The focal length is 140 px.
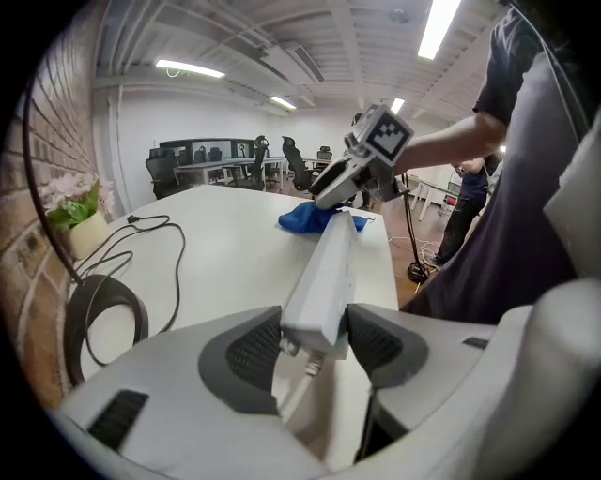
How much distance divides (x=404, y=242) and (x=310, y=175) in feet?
5.39

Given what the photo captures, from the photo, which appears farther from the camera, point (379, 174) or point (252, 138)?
point (252, 138)

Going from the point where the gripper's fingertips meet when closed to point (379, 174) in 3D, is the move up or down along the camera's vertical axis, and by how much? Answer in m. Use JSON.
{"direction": "up", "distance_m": 0.144}

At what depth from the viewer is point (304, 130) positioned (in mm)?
4410

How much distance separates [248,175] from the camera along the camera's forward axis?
2.26m

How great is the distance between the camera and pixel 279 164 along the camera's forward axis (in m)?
3.40

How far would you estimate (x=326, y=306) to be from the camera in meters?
0.08

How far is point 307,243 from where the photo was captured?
0.807ft

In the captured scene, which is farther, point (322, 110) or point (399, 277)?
point (322, 110)

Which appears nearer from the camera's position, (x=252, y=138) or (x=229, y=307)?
(x=229, y=307)

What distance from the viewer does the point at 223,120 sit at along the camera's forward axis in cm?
290.4

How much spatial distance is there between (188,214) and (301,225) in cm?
31.6

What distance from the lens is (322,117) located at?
13.491 ft

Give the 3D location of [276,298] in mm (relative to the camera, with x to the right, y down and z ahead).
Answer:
(-40, 73, 147)

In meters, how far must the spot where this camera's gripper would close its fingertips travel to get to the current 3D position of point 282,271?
0.09

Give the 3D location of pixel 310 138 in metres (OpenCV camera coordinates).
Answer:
(-0.072, -3.367, 4.438)

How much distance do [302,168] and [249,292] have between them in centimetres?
217.1

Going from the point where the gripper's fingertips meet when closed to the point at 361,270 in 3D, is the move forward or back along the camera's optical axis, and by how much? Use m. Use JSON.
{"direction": "forward", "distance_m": 0.086}

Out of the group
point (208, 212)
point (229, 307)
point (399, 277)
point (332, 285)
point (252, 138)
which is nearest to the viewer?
point (332, 285)

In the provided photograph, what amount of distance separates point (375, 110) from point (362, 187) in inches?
4.62

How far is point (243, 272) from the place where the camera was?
0.17 metres

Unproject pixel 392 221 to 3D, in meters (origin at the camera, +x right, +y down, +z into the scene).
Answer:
(1.434, -0.214, 2.356)

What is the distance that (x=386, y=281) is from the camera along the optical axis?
0.18 meters

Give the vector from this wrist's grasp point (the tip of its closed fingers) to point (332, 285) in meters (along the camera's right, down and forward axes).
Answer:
(0.007, -0.016, -0.013)

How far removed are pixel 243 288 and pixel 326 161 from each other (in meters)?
3.93

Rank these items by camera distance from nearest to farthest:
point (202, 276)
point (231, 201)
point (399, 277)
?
point (202, 276) → point (231, 201) → point (399, 277)

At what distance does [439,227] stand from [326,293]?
3.55 metres
